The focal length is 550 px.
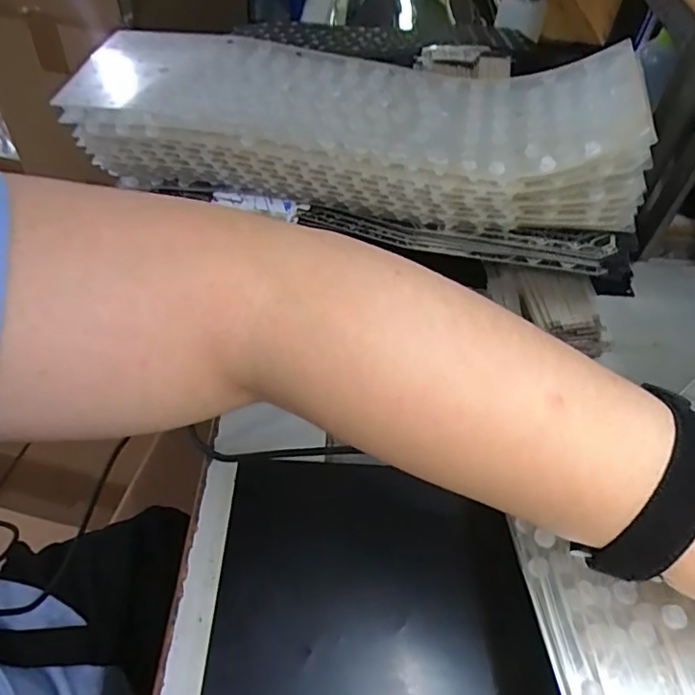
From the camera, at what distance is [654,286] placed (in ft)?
1.78

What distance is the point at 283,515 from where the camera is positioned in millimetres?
368

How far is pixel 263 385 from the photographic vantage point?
0.21 m

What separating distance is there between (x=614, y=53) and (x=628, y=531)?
1.120ft

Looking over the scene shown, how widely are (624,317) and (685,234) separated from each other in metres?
0.18

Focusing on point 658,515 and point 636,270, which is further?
point 636,270

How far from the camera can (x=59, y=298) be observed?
0.591 feet

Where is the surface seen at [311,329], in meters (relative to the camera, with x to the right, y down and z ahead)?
(-0.013, -0.006, 0.200)

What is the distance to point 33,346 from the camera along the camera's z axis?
0.18 metres

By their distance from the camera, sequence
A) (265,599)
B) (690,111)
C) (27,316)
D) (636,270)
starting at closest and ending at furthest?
1. (27,316)
2. (265,599)
3. (690,111)
4. (636,270)

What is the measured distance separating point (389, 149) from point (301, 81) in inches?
3.72

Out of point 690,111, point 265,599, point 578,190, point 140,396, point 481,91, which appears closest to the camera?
point 140,396

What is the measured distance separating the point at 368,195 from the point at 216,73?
14.3 centimetres

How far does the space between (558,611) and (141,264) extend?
253 millimetres

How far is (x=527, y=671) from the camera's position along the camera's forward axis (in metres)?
0.31

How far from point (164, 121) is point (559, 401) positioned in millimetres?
328

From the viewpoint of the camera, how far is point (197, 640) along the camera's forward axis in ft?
1.04

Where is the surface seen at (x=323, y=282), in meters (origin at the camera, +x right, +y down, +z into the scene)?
(-0.009, -0.024, 0.204)

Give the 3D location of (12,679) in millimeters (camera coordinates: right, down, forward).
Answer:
(-243, 241, 400)

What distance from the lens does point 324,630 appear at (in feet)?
1.06

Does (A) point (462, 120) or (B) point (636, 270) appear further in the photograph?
(B) point (636, 270)

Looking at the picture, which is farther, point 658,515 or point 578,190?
point 578,190

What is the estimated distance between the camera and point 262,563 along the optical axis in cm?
34.7
